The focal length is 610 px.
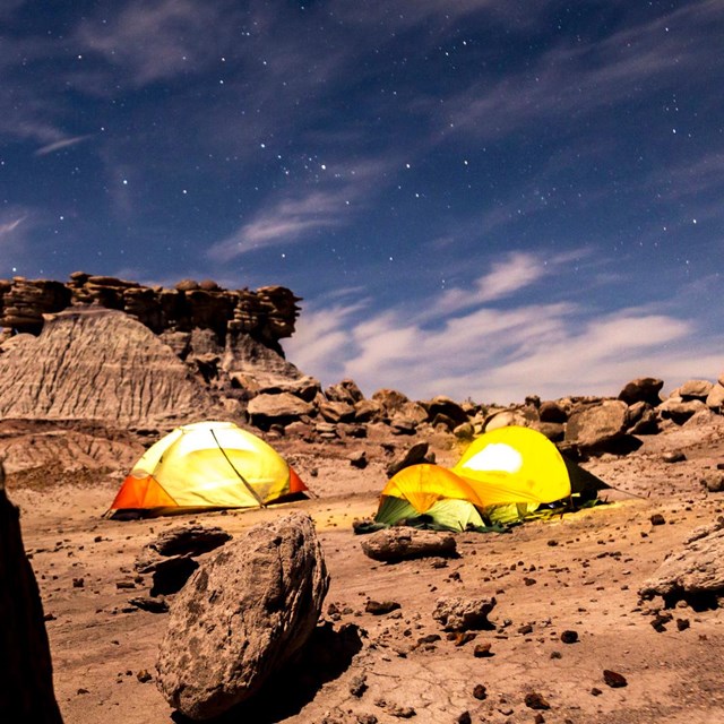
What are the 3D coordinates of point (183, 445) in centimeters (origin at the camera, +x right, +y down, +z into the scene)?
(-573, 267, 1962)

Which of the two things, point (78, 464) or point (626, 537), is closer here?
point (626, 537)

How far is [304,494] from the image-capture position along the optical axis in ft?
73.0

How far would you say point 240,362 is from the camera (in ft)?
218

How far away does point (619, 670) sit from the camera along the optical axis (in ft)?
17.3

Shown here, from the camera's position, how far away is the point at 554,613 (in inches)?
273

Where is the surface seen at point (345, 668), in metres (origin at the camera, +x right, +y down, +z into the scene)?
(-0.15, 2.85, 5.68)

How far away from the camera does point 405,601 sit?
8.14m

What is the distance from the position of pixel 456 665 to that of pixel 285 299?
68.4 m

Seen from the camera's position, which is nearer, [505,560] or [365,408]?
[505,560]

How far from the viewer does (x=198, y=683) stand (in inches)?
189

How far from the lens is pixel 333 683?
5430 millimetres

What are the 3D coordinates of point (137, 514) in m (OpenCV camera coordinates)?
(-6.92, 4.69, 18.80)

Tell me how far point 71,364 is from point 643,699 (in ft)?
137

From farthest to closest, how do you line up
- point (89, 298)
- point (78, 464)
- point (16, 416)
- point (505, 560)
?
1. point (89, 298)
2. point (16, 416)
3. point (78, 464)
4. point (505, 560)

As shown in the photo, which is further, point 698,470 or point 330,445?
point 330,445

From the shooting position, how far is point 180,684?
15.9 ft

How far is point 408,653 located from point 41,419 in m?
36.0

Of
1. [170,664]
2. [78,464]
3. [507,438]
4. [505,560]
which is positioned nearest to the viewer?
[170,664]

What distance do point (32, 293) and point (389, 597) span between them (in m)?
55.5

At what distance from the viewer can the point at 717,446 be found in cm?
2009

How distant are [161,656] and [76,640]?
286 centimetres

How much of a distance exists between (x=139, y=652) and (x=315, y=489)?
56.2ft
